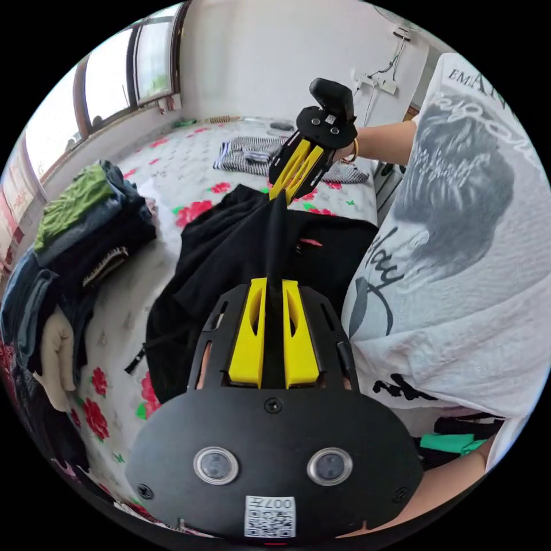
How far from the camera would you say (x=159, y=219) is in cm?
55.0

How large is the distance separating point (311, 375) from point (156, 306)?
16.59 inches

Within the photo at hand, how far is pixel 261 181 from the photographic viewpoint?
2.313 ft

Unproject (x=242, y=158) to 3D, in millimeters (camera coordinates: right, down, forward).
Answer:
(-193, -656, 716)

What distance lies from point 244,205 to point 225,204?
0.090 metres

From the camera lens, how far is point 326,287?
45.8 cm

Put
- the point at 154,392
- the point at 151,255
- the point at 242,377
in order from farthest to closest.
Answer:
the point at 151,255, the point at 154,392, the point at 242,377

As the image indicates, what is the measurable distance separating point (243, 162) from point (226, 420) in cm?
95.8

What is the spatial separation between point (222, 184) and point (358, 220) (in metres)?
0.643

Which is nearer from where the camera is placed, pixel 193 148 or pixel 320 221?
pixel 320 221

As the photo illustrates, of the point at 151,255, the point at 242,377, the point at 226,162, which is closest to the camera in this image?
the point at 242,377

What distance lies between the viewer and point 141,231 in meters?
0.419

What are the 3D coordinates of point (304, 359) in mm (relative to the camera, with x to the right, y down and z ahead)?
(12, 36, 68)

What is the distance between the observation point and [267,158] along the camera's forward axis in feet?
2.365

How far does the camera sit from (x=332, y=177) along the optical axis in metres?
0.754

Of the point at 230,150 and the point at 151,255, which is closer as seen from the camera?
the point at 151,255

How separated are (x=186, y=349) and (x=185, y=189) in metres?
0.735

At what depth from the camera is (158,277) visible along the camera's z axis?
441 millimetres

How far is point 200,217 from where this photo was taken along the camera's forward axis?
52.2 centimetres

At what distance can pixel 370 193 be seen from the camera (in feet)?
2.603

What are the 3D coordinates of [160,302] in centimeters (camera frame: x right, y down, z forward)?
(-29.3, 5.6, 33.9)

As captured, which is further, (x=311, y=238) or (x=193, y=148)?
(x=193, y=148)

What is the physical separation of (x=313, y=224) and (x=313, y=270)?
0.194 m
